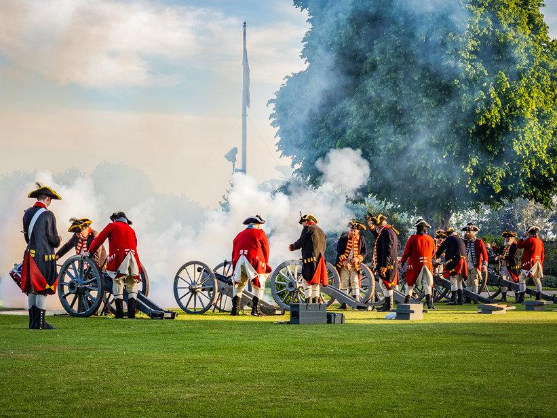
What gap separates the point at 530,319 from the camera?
48.8ft

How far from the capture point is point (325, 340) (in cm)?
1026

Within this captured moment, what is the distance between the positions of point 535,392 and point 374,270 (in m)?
12.7

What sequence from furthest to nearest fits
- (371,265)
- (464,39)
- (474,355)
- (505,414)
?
(464,39) > (371,265) > (474,355) > (505,414)

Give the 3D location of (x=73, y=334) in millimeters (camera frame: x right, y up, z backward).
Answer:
(-2515, -1545, -10588)

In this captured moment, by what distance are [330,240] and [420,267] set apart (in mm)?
10598

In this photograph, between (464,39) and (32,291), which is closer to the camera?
(32,291)

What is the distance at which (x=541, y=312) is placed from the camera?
17224 millimetres

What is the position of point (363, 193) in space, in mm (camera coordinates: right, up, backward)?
(2922, 526, -30079)

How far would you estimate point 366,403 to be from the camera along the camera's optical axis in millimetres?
6097

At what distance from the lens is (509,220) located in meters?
68.3

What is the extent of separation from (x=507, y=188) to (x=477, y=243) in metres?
7.71

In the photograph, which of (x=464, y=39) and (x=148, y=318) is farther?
(x=464, y=39)

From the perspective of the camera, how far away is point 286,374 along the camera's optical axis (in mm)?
7373

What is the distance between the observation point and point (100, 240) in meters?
13.9

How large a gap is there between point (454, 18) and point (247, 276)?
1404 centimetres

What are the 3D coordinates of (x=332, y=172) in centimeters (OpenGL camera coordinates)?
(184, 127, -2997)

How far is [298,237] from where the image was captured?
2029cm

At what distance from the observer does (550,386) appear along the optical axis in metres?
6.99

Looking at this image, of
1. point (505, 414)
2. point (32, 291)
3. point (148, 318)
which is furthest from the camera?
point (148, 318)

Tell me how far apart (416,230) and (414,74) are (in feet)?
33.4

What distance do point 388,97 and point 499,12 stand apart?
4.44 meters

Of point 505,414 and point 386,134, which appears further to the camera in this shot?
point 386,134
